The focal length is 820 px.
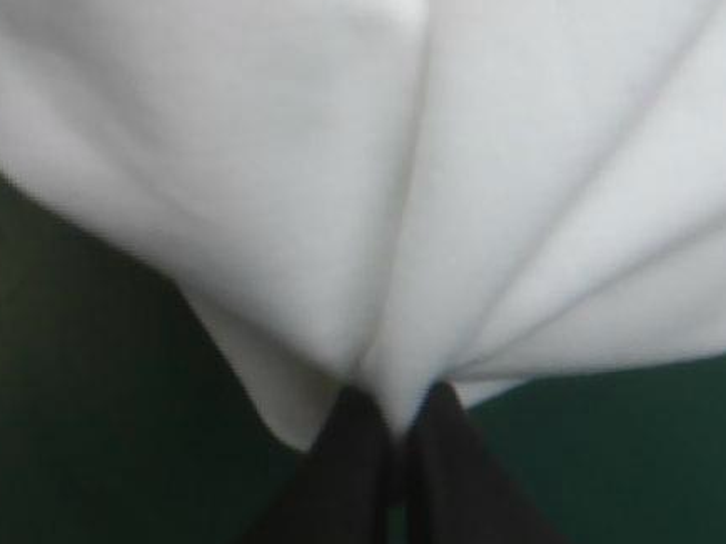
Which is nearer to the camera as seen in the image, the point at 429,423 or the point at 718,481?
the point at 429,423

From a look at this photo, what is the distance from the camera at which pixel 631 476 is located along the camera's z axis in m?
0.172

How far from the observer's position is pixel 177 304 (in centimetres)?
14.8

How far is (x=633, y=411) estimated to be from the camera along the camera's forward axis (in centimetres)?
16.6

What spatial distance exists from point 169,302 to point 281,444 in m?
0.035

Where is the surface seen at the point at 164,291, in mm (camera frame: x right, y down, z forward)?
(-35, 3, 147)

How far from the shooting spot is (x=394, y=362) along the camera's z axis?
107 mm

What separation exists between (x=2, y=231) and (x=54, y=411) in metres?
0.035

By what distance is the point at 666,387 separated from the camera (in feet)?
0.539

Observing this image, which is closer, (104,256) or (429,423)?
(429,423)

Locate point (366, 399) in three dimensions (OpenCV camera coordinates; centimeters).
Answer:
(0.0, 1.7, 10.9)

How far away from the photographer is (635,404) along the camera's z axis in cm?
16.5

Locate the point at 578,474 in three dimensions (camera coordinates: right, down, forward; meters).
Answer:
(0.044, 0.041, 0.170)

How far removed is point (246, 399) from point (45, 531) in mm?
47

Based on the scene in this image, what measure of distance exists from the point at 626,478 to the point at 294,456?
0.225ft

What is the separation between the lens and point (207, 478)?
6.40 inches

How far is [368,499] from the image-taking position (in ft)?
0.286

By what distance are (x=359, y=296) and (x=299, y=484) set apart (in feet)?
0.087

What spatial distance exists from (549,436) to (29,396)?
98 mm

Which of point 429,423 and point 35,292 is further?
point 35,292

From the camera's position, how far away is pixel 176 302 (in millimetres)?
148
